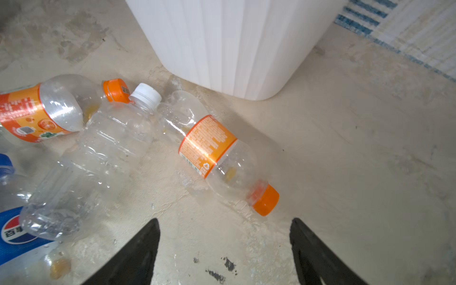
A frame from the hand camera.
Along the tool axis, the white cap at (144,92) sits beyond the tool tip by 13.4 cm.
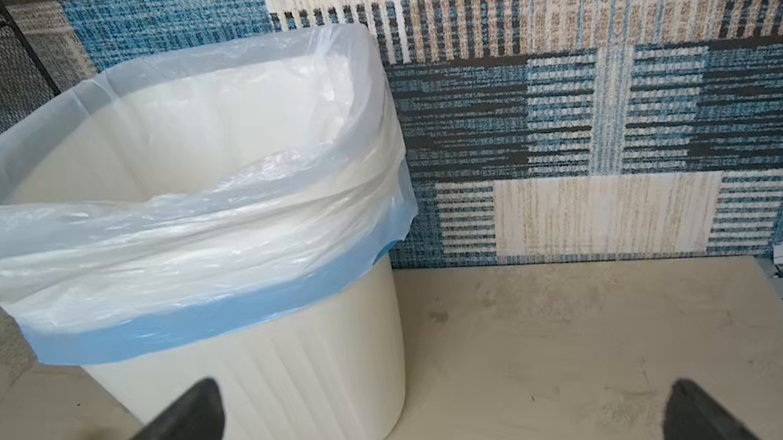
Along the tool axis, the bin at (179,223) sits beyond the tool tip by 11.6 cm.
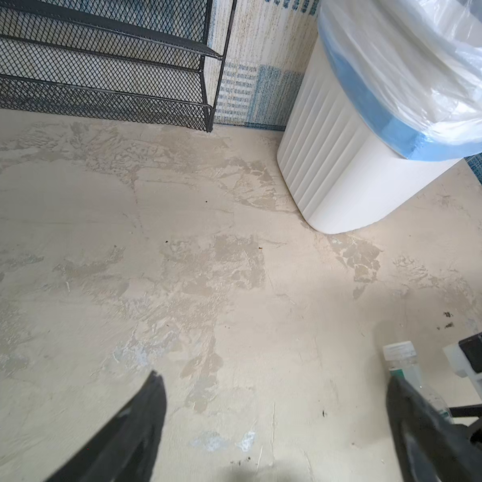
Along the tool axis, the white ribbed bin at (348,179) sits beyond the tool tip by 27.7 cm.
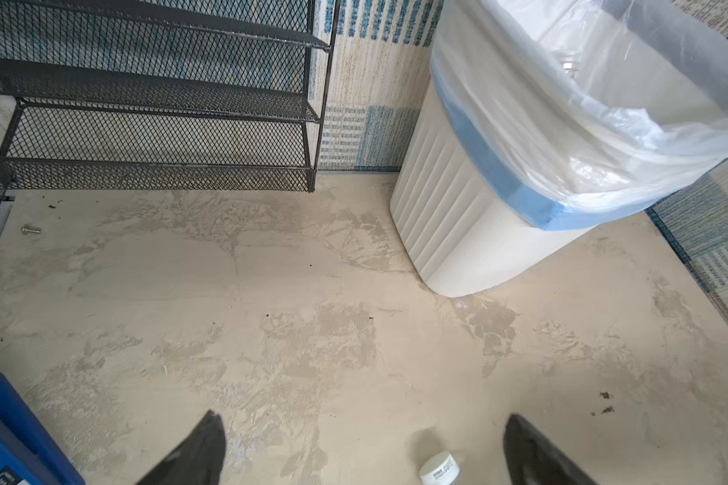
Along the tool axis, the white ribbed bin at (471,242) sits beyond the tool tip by 23.2 cm.
